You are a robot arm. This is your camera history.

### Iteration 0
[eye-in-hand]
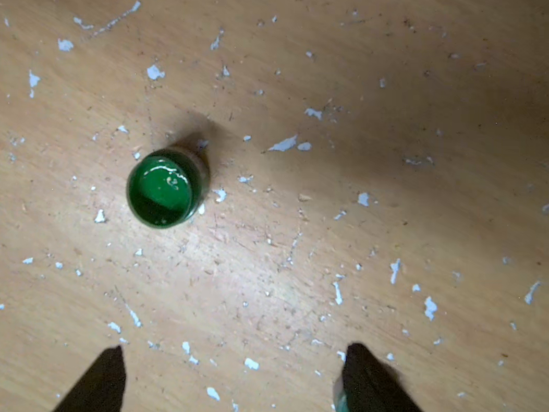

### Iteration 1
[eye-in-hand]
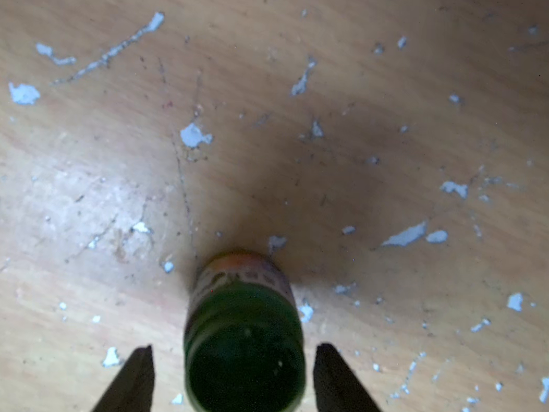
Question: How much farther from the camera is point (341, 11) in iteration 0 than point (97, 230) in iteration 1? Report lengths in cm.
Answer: 5.3 cm

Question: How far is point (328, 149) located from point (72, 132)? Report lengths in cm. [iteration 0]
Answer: approximately 13.3 cm

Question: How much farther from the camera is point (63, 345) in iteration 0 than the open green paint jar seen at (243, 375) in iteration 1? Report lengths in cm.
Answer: 10.8 cm

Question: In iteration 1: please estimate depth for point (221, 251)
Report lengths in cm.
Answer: approximately 11.3 cm

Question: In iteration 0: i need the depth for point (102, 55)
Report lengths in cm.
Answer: approximately 16.1 cm

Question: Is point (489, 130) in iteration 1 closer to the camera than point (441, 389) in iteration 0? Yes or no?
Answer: yes

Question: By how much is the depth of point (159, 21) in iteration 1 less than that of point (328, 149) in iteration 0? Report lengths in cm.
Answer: 8.6 cm

